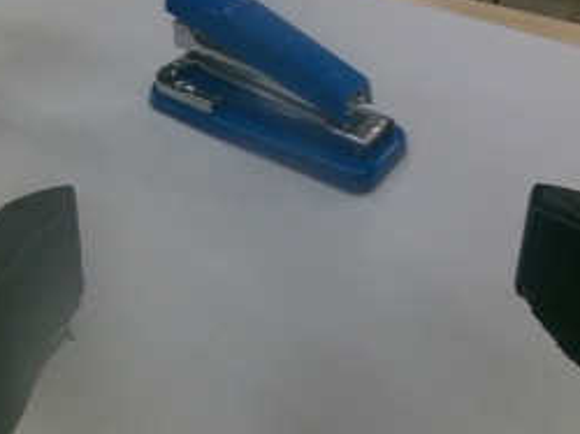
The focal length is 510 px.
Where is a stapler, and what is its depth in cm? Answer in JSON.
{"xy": [261, 87], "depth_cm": 24.4}
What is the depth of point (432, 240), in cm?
19.8
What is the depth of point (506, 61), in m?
0.318
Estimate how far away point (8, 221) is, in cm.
7.9
